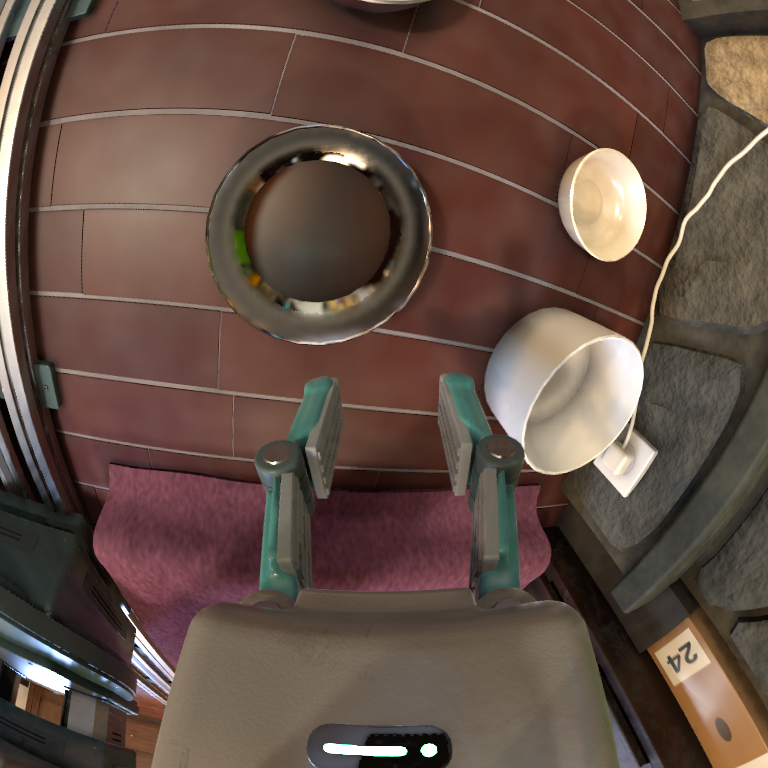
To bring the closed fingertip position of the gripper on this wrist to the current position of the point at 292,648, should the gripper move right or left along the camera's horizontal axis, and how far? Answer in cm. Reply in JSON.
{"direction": "left", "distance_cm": 1.6}

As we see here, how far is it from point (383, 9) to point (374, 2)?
2.7cm

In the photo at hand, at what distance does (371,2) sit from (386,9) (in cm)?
2.9

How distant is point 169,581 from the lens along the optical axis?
33.0cm

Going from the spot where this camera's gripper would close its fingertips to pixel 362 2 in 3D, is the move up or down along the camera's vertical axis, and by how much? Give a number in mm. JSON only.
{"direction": "up", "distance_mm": 317}

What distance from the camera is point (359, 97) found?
0.241 meters

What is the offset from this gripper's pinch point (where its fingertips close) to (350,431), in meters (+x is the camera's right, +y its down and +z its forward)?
(-0.041, 0.042, 0.274)

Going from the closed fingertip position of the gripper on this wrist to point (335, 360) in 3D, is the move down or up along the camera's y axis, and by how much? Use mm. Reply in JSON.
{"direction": "up", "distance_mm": 38}

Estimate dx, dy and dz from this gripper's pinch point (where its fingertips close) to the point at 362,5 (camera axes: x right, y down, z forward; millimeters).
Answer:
(-20, -325, 35)

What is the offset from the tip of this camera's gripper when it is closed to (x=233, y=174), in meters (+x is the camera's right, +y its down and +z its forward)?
(-0.112, -0.167, 0.075)

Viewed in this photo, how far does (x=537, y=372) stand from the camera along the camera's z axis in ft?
1.045

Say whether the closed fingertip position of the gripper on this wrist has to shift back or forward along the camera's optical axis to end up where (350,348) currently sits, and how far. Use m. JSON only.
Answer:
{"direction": "forward", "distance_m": 0.224}

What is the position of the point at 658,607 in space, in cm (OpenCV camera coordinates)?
(42.8, 34.9, 35.4)

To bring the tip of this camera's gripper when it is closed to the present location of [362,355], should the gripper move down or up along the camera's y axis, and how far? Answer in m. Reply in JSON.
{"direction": "up", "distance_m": 0.044}

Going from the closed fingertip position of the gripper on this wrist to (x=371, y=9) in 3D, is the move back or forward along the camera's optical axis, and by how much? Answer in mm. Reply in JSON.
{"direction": "forward", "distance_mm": 44}

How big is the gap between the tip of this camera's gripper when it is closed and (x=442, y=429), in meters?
0.022

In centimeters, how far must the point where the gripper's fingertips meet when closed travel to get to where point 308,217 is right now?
23.1

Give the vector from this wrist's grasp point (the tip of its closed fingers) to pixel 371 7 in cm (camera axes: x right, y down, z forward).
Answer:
(-1.3, -32.6, 3.8)

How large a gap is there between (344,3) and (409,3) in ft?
0.189

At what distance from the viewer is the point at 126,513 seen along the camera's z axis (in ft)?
1.110
